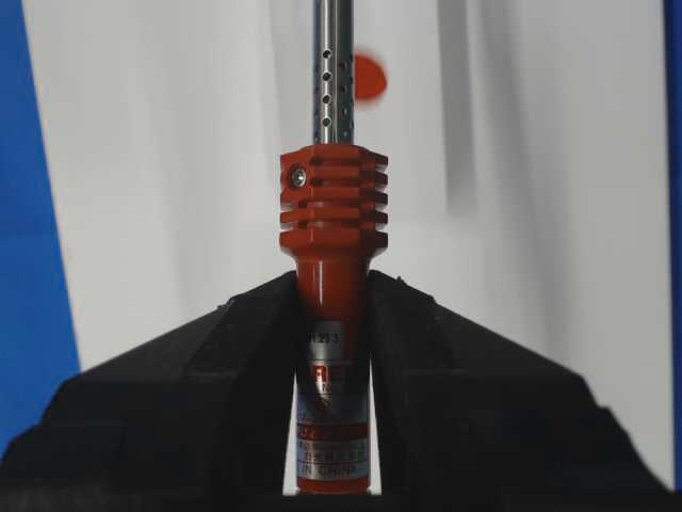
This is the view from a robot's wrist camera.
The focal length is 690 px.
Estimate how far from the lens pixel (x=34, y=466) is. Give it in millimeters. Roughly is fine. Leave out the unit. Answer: 68
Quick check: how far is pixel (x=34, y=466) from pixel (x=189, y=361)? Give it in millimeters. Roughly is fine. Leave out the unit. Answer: 26
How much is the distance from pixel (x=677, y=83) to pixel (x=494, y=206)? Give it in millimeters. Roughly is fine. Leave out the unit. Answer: 82
